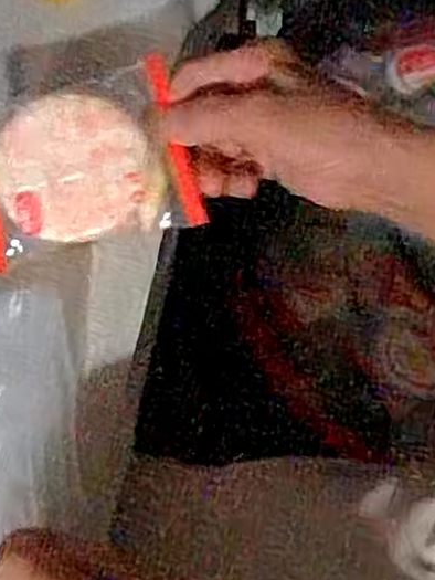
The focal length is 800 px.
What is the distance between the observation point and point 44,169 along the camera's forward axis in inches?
15.29

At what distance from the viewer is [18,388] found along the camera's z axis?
35.6 cm

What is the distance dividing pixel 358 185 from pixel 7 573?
9.04 inches

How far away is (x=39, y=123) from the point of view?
39.2 centimetres

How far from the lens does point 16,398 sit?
13.94 inches

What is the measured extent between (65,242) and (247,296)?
11.3 cm

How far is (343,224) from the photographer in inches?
17.32

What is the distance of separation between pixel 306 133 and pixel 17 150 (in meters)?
0.14

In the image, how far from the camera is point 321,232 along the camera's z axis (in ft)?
1.45

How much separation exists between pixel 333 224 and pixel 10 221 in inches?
6.85

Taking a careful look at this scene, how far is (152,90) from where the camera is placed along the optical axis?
0.40 metres

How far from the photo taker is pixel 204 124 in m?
0.38

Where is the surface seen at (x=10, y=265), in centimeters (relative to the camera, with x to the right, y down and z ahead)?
(-10.3, -1.3, 39.4)

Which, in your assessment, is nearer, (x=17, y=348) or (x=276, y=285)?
(x=17, y=348)

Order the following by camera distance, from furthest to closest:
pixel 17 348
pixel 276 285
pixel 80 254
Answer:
pixel 276 285
pixel 80 254
pixel 17 348

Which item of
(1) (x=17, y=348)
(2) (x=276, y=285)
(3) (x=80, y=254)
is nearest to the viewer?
(1) (x=17, y=348)

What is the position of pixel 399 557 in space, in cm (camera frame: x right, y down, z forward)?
(8.9, 13.1, 40.0)

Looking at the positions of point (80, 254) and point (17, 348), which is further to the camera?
point (80, 254)

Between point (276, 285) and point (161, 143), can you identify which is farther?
point (276, 285)

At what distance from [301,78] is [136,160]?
0.09 m

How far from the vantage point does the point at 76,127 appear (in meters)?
0.39

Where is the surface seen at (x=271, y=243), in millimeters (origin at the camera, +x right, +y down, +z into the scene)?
(30, -26, 445)

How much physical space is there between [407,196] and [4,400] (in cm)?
21.0
